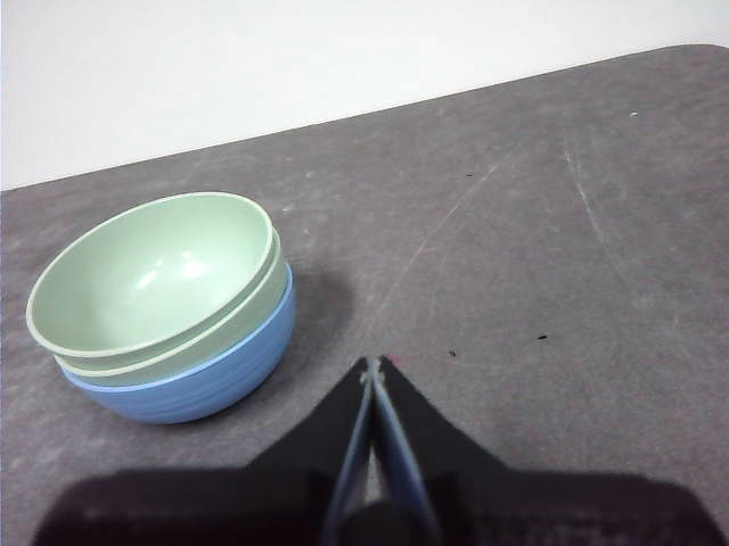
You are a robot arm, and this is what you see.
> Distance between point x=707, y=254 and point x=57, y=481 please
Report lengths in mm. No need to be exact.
417 mm.
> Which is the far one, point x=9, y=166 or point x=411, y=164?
Point x=9, y=166.
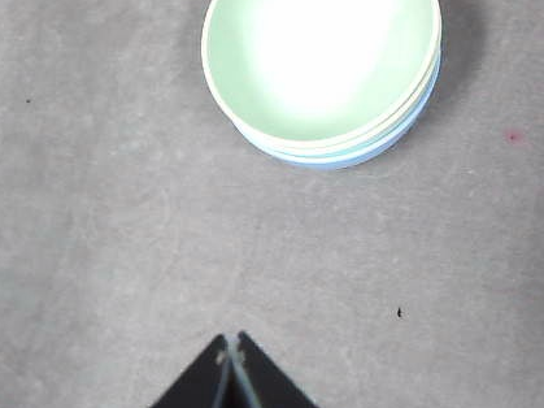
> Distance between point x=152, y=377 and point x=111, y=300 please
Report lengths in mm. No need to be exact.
65 mm.
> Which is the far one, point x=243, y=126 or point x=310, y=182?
Point x=310, y=182.
